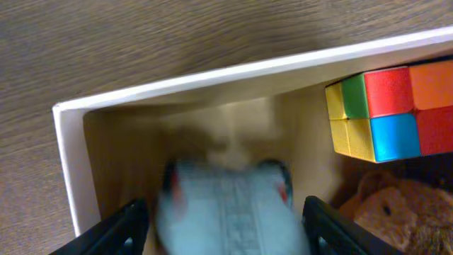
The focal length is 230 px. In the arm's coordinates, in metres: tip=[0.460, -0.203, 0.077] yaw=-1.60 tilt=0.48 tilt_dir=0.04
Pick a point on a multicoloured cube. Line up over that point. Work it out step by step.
Multicoloured cube: pixel (391, 103)
Where the gripper would land: (229, 174)
Offset right in the picture ≈ 0.086 m
Offset up in the picture ≈ 0.049 m
Picture right, in the arm's axes = (cos(yaw), sin(yaw)) = (cos(-1.60), sin(-1.60)) = (-0.029, -1.000)
Picture up, in the arm's axes = (-sin(yaw), cos(yaw)) = (1.000, -0.029)
Move = offset right × picture right + offset up × picture up = 0.086 × (-0.029, -1.000) + 0.049 × (1.000, -0.029) = (0.047, -0.087) m
New position = tip + move = (0.460, -0.203) + (0.047, -0.087) = (0.507, -0.290) m
Distance to move = √(0.047² + (-0.087)²) = 0.099 m
Lined up already (within 0.02 m)? 0.099 ≥ 0.02, so no
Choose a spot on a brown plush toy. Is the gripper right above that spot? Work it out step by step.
Brown plush toy: pixel (401, 209)
Where the gripper would land: (229, 174)
Offset right in the picture ≈ 0.076 m
Offset up in the picture ≈ -0.001 m
Picture right, in the arm's axes = (cos(yaw), sin(yaw)) = (cos(-1.60), sin(-1.60)) = (-0.029, -1.000)
Picture up, in the arm's axes = (-sin(yaw), cos(yaw)) = (1.000, -0.029)
Move = offset right × picture right + offset up × picture up = 0.076 × (-0.029, -1.000) + (-0.001) × (1.000, -0.029) = (-0.003, -0.076) m
New position = tip + move = (0.460, -0.203) + (-0.003, -0.076) = (0.457, -0.279) m
Distance to move = √((-0.003)² + (-0.076)²) = 0.076 m
Lined up (within 0.02 m)? 0.076 ≥ 0.02, so no
